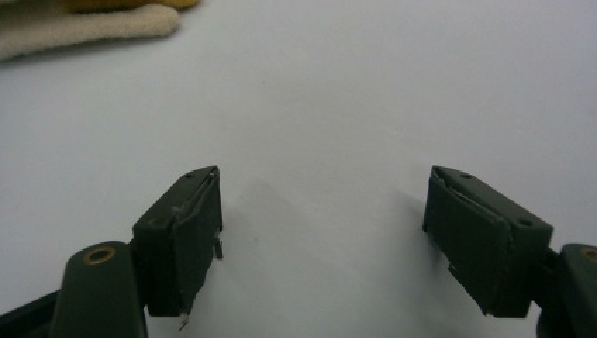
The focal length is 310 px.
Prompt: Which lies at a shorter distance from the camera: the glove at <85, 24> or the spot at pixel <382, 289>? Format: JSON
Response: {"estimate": "spot at pixel <382, 289>"}

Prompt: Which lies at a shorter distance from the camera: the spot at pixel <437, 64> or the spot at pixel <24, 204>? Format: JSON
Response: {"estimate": "spot at pixel <24, 204>"}

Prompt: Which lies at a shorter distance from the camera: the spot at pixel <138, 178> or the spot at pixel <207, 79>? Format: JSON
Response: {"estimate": "spot at pixel <138, 178>"}

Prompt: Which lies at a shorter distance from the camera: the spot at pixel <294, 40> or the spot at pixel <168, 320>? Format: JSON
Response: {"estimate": "spot at pixel <168, 320>"}

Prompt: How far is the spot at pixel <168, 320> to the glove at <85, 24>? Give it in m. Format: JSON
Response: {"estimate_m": 0.142}

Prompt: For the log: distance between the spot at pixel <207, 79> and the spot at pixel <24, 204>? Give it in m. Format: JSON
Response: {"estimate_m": 0.085}

